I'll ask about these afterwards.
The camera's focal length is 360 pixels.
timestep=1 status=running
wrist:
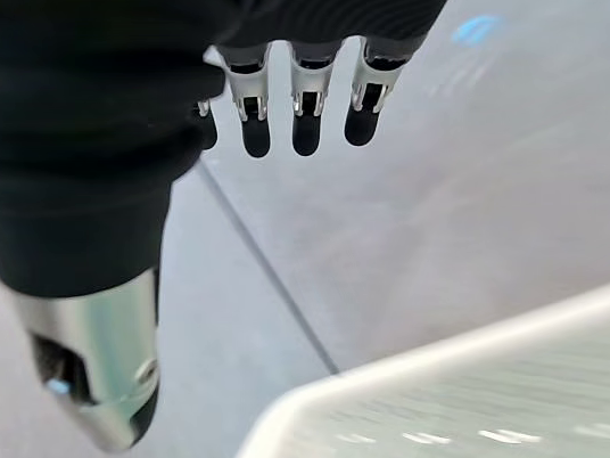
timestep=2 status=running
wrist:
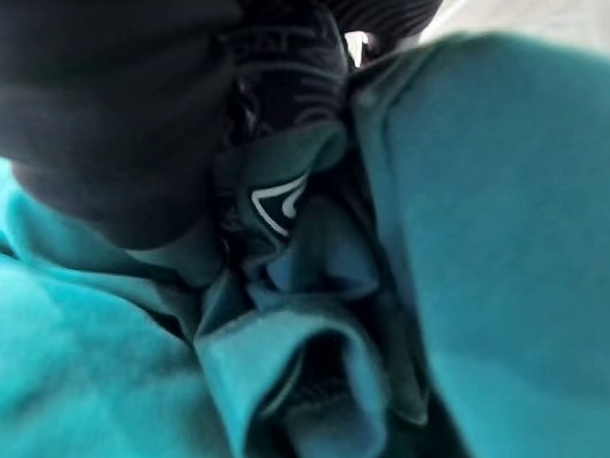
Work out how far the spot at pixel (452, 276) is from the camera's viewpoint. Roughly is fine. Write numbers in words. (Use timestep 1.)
Thirty-six centimetres.
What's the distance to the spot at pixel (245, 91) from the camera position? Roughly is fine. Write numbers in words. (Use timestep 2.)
Seven centimetres.
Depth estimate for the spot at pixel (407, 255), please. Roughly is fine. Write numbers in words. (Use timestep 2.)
Nine centimetres.
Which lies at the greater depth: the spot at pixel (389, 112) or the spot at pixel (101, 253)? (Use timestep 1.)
The spot at pixel (389, 112).
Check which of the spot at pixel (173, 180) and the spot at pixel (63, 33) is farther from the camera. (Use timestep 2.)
The spot at pixel (173, 180).
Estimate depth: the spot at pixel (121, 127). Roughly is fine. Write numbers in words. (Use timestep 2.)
Six centimetres.
